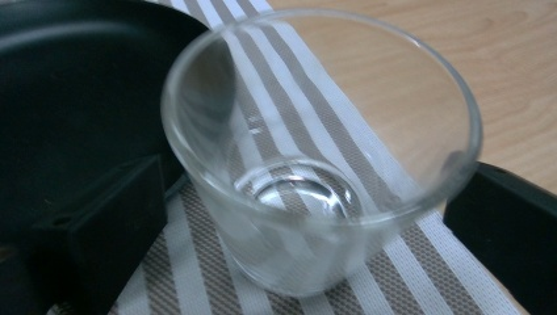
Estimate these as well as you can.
the depth at the striped placemat @ (406, 261)? Answer in a sentence.
Answer: From the lens, the striped placemat @ (406, 261) is about 12.9 cm away.
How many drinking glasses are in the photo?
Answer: Just one
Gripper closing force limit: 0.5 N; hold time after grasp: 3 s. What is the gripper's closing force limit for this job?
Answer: 0.5 N
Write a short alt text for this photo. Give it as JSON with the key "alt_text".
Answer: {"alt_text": "A clear glass between dark gripper fingers, on a striped mat beside a black plate"}
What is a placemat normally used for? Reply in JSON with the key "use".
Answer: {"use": "protecting a table from spills and marks under dishes"}
Check whether the distance from the camera to the black plate @ (65, 99) exceeds 30 cm. Reply YES or NO.
Answer: NO.
